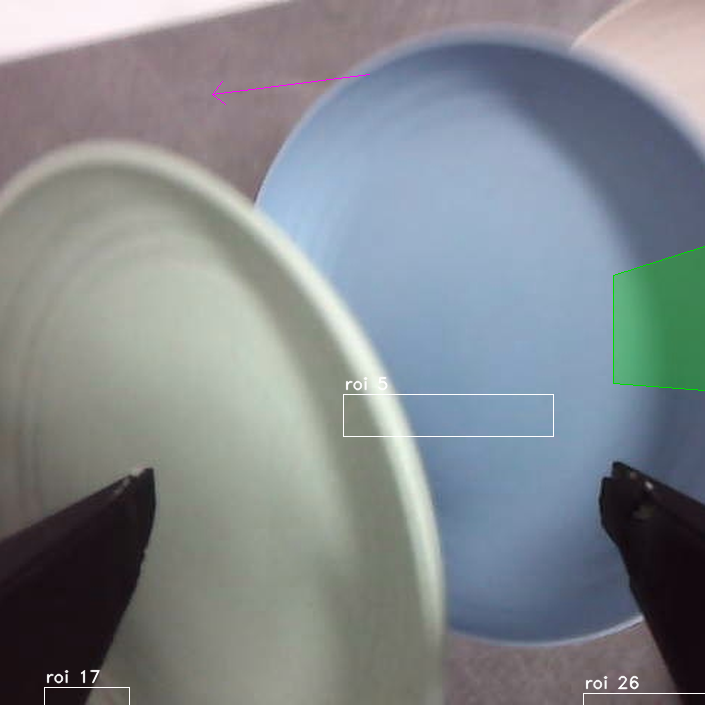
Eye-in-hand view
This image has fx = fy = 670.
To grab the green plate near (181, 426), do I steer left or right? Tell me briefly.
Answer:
Left.
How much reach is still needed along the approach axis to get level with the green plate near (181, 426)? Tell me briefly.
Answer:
Roughly 55 millimetres.
